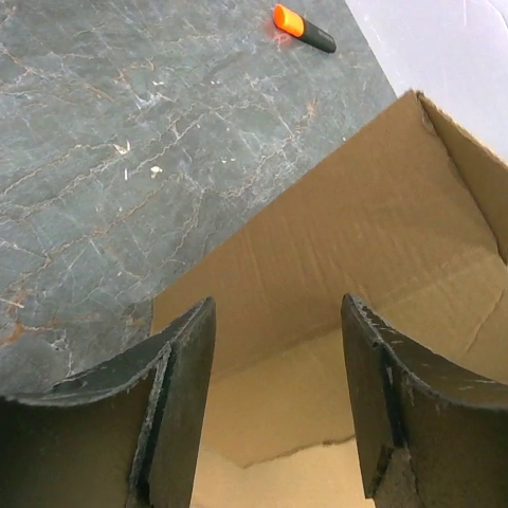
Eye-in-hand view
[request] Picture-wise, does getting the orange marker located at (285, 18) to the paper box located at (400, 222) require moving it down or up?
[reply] Down.
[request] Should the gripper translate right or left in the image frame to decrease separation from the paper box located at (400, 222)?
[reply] Right.
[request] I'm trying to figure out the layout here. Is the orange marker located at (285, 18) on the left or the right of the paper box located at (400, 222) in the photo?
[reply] Left.
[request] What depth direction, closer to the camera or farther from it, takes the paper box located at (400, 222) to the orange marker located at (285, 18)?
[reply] Farther.
